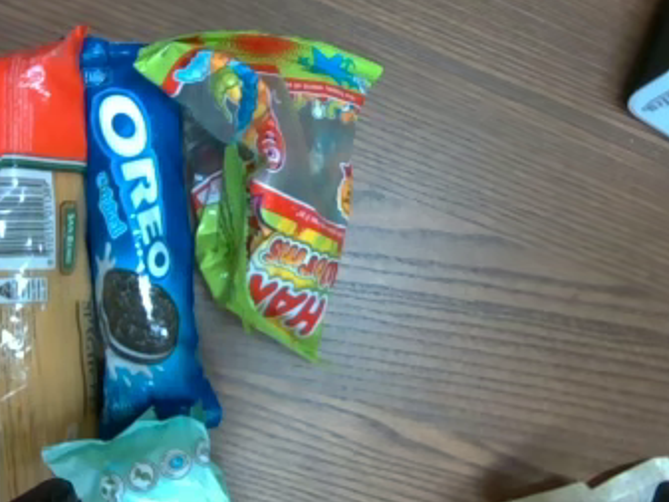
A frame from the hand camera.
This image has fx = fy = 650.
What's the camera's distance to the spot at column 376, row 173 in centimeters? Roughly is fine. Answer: Somewhere near 37 cm.
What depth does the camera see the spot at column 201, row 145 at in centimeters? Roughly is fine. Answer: It's about 33 cm away.
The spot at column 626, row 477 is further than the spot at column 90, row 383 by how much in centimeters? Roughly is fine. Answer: That's about 8 cm.
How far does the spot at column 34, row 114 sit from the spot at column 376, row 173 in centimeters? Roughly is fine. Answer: Straight line: 18 cm.
